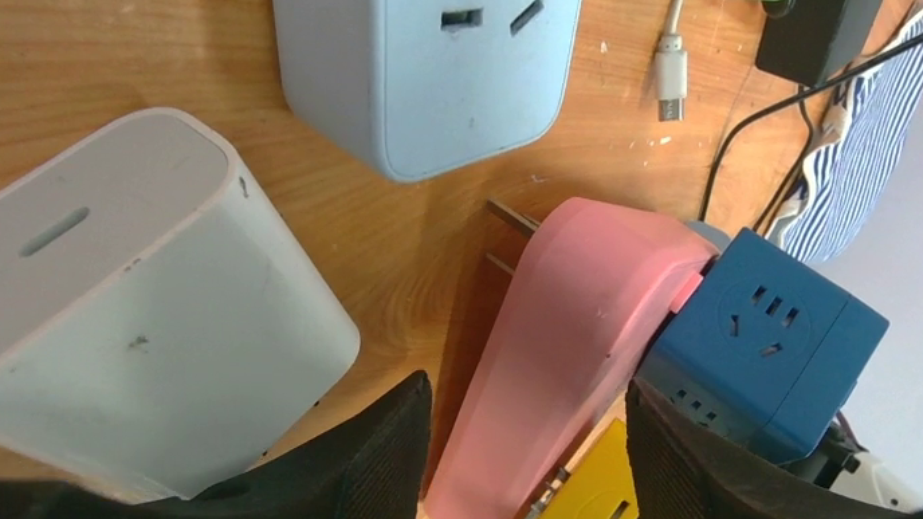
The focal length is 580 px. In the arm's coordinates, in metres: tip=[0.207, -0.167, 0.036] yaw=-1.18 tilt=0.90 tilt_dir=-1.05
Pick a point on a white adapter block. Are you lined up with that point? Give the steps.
White adapter block: pixel (153, 331)
Going straight down, the gripper lands at: (526, 375)
Gap right in the image ≈ -0.065 m
Gap up in the image ≈ 0.067 m
Image right, in the arm's axes = (cos(yaw), sin(yaw)) = (cos(-1.18), sin(-1.18)) = (0.381, -0.925)
Image up, in the arm's axes = (-sin(yaw), cos(yaw)) = (0.925, 0.381)
Move = gap right * image right + gap up * image up = -0.065 * (0.381, -0.925) + 0.067 * (0.925, 0.381) = (0.037, 0.086) m
Goal = tip + move = (0.207, -0.167) + (0.037, 0.086) = (0.244, -0.081) m
Distance to move = sqrt(0.037^2 + 0.086^2) = 0.094 m
Lined up (within 0.02 m)? 0.094 >= 0.02, so no
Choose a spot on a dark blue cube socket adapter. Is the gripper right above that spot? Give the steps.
Dark blue cube socket adapter: pixel (758, 357)
Going straight down, the gripper lands at: (526, 375)
Gap right in the image ≈ 0.070 m
Gap up in the image ≈ -0.027 m (measured parallel to the ground, though from here the point appears above the landing spot)
Image right, in the arm's axes = (cos(yaw), sin(yaw)) = (cos(-1.18), sin(-1.18)) = (0.381, -0.925)
Image up, in the arm's axes = (-sin(yaw), cos(yaw)) = (0.925, 0.381)
Move = gap right * image right + gap up * image up = 0.070 * (0.381, -0.925) + (-0.027) * (0.925, 0.381) = (0.002, -0.075) m
Goal = tip + move = (0.207, -0.167) + (0.002, -0.075) = (0.209, -0.242) m
Distance to move = sqrt(0.002^2 + (-0.075)^2) = 0.075 m
Lined up (within 0.02 m)? 0.075 >= 0.02, so no
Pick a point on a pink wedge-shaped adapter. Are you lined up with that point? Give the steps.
Pink wedge-shaped adapter: pixel (612, 263)
Going straight down, the gripper lands at: (526, 375)
Gap right in the image ≈ 0.019 m
Gap up in the image ≈ 0.030 m
Image right, in the arm's axes = (cos(yaw), sin(yaw)) = (cos(-1.18), sin(-1.18)) = (0.381, -0.925)
Image up, in the arm's axes = (-sin(yaw), cos(yaw)) = (0.925, 0.381)
Move = gap right * image right + gap up * image up = 0.019 * (0.381, -0.925) + 0.030 * (0.925, 0.381) = (0.035, -0.006) m
Goal = tip + move = (0.207, -0.167) + (0.035, -0.006) = (0.242, -0.173) m
Distance to move = sqrt(0.035^2 + (-0.006)^2) = 0.036 m
Lined up (within 0.02 m)? 0.036 >= 0.02, so no
